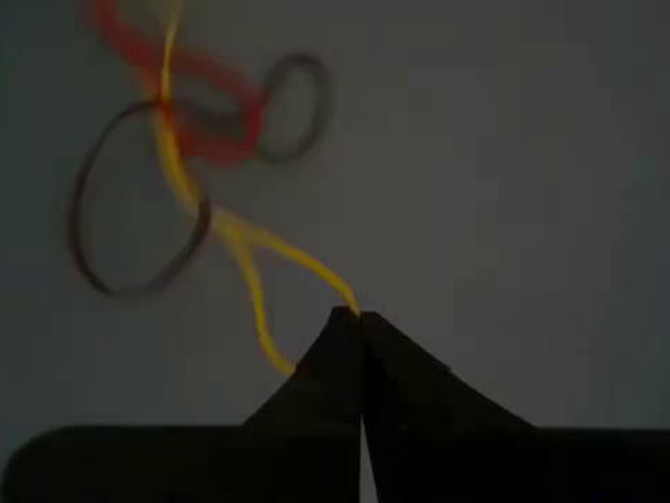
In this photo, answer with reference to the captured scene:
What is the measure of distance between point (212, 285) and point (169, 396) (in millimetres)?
51

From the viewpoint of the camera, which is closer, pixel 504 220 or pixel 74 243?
pixel 74 243

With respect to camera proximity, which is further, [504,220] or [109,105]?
[504,220]

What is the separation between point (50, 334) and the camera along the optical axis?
0.17 m

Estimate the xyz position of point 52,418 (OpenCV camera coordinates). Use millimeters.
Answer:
(-112, 66, 173)

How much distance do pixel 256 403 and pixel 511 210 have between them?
16.5cm

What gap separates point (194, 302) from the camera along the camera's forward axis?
188mm

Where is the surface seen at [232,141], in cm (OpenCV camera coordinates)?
(-4.2, -4.5, 18.4)

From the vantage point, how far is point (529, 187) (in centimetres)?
24.7

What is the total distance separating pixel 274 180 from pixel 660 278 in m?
0.27

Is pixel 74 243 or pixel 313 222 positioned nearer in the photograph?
pixel 74 243

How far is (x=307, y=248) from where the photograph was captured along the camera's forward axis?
8.02 inches

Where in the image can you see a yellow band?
(246, 259)

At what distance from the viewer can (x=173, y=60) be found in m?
0.17

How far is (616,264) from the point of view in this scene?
0.930 feet

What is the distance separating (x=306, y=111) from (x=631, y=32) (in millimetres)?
200

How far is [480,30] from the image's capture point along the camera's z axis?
0.722ft

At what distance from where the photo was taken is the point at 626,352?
0.30m
